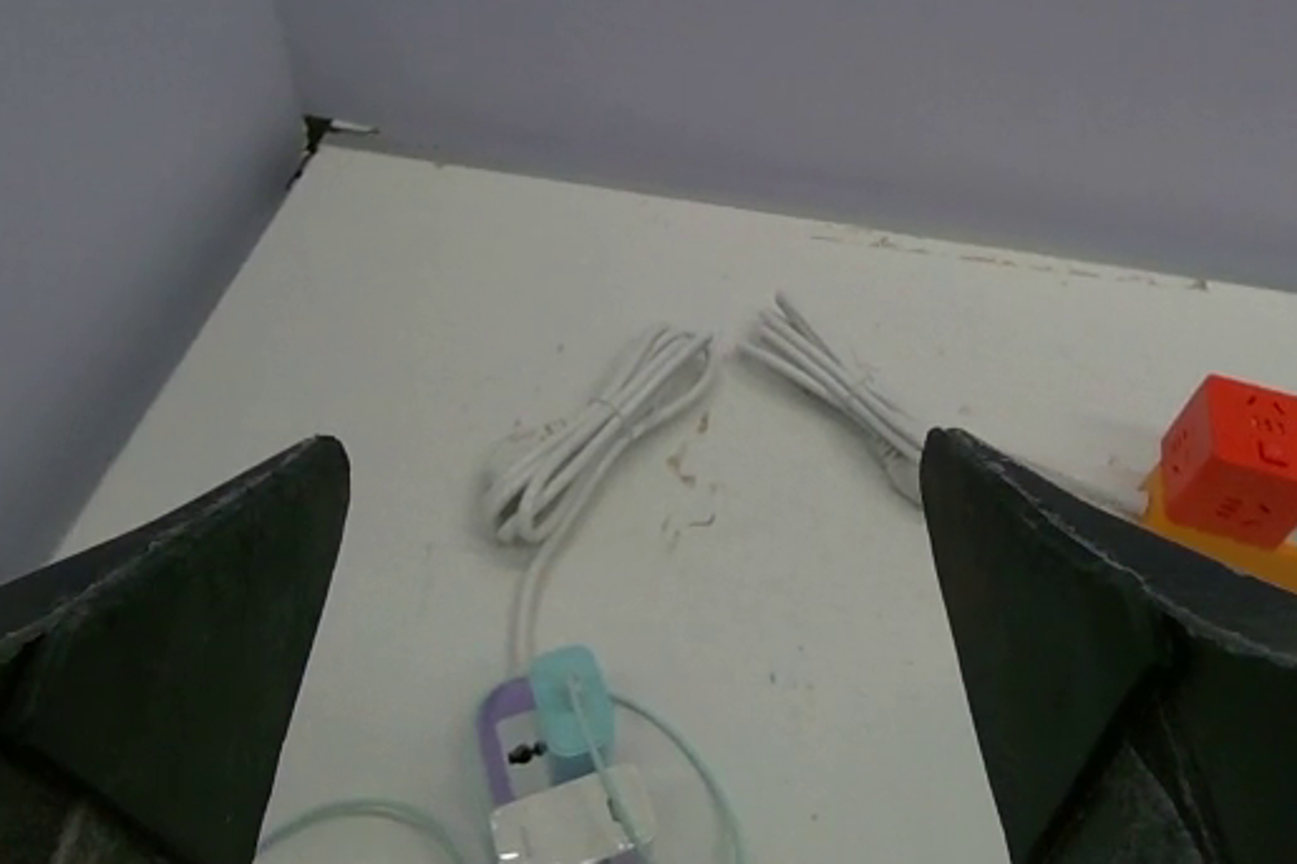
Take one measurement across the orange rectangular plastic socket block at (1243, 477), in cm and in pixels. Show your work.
True span ≈ 7.9 cm
Opposite edges: (1228, 535), (1268, 389)
Span in pixels = √((1268 − 1228)² + (535 − 389)²) = 151 px
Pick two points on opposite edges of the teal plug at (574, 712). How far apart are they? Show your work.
True span ≈ 2.9 cm
Opposite edges: (537, 720), (611, 705)
Span in pixels = √((611 − 537)² + (720 − 705)²) = 76 px
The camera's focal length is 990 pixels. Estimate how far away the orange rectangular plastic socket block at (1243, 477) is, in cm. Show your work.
Depth = focal length × true span ÷ span in pixels = 990 × 7.9 ÷ 151 = 51.8 cm
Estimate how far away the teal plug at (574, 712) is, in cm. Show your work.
Depth = focal length × true span ÷ span in pixels = 990 × 2.9 ÷ 76 = 37.8 cm
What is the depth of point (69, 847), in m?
0.080
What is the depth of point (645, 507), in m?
0.531
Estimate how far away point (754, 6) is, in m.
0.646
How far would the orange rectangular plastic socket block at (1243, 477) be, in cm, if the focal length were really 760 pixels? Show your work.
Depth = focal length × true span ÷ span in pixels = 760 × 7.9 ÷ 151 = 39.8 cm
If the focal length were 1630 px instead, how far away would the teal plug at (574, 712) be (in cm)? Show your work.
Depth = focal length × true span ÷ span in pixels = 1630 × 2.9 ÷ 76 = 62.2 cm
